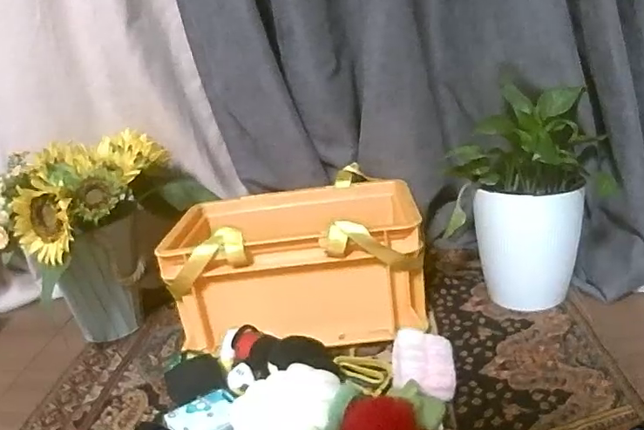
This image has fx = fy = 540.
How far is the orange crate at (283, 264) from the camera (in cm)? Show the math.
Physical size: about 28.1 cm
Edge pixels: (167, 285), (422, 256)
Size in pixels = sqrt((422 - 167)^2 + (285 - 256)^2) = 257 px
Distance from the camera = focal length * physical size / size in pixels = 540 * 28.1 / 257 = 59.0 cm
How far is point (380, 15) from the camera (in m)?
0.611
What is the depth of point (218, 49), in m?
0.658
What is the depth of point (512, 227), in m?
0.608
